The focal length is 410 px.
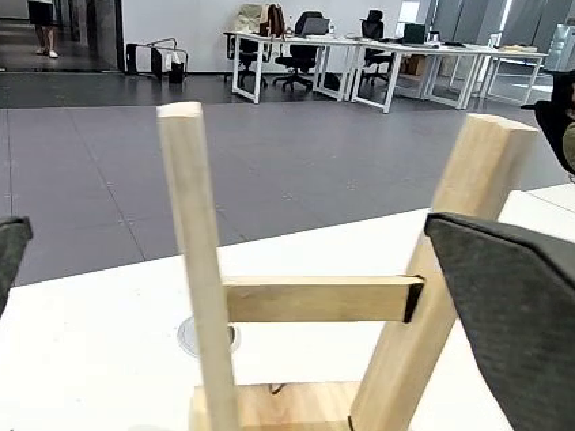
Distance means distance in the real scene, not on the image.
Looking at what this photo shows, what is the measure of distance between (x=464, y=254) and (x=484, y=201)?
107 millimetres

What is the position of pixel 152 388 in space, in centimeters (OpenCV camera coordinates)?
(-11.0, 14.2, 32.9)

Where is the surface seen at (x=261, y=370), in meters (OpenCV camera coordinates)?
(-0.023, 0.138, 0.363)

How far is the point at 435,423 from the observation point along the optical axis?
0.333m

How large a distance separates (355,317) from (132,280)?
1.038ft

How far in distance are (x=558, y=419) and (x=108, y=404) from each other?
0.325 metres

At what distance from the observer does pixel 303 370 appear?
1.214 feet

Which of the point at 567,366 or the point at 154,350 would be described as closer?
the point at 567,366

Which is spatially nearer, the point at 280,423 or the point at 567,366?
the point at 567,366

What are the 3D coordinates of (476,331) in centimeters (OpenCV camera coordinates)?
(3.7, 2.3, 8.5)

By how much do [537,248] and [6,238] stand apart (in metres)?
0.101

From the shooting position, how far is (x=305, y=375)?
0.362 m

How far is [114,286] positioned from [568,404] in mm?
449

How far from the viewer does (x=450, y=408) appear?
0.351 meters

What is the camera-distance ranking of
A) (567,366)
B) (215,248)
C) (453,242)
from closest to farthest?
1. (567,366)
2. (453,242)
3. (215,248)

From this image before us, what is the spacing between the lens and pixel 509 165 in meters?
0.174

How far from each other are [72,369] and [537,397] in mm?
360

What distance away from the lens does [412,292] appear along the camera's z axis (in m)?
0.216

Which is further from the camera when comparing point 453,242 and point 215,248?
point 215,248

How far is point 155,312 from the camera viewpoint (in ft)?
1.355

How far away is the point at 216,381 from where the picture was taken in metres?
0.212

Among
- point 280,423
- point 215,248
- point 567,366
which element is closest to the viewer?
point 567,366

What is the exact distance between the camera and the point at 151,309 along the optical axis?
41.6 cm
